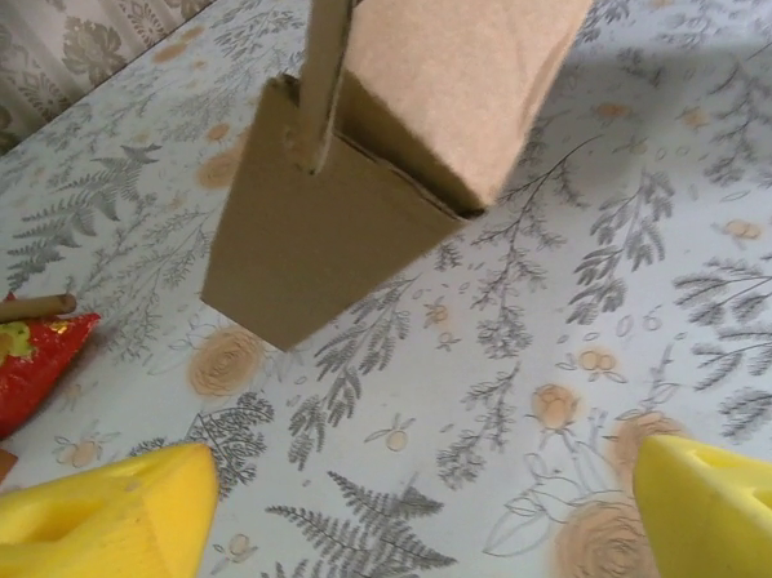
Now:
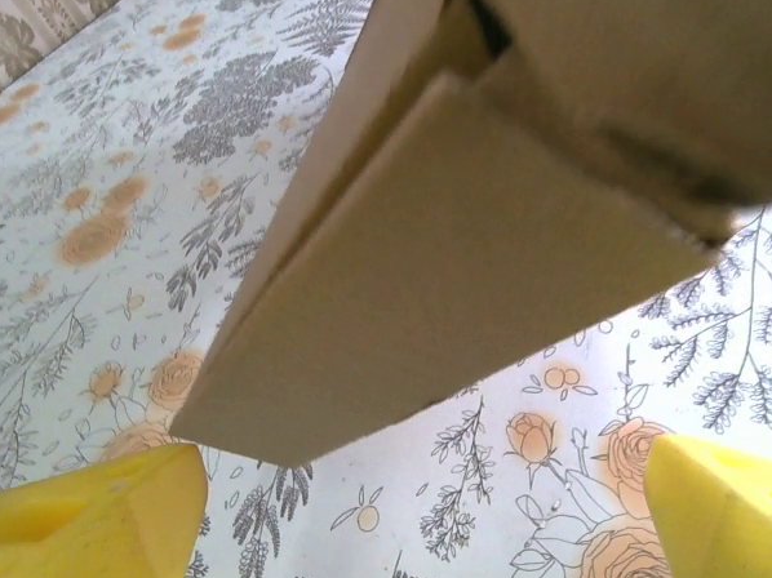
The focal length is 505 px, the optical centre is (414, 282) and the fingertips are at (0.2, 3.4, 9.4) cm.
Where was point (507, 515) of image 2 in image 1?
[514, 466]
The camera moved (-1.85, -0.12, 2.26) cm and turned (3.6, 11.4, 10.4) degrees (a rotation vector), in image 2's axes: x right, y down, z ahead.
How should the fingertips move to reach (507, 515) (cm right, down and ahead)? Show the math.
Match in image 1: (514, 466)
Lens distortion: small
Without the rotation = (514, 466) rotated by (-3.6, -11.4, -10.4) degrees = (448, 485)
Disparity in x = 448 - 507 = -59 px
Pixels from centre = 448 - 414 = 34 px
Depth = (focal length * move right - pixels from centre * move ahead) / disparity = (505 * (-1.85) - 34 * 2.26) / (-59) = (-934.25 - 76.84) / (-59) = -1011.09 / (-59) = 17.1 cm
Right of the camera = (x - centre x) * depth / focal length = (507 - 414) * 17.1 / 505 = 3.1 cm
Down from the camera = (y - centre y) * depth / focal length = (515 - 282) * 17.1 / 505 = 7.9 cm
From the fingertips = (right, down, depth) - fingertips = (3.1, 7.9, 17.1) - (0.2, 3.4, 9.4) = (2.9, 4.5, 7.7) cm
Is that point where the fingertips would close? no
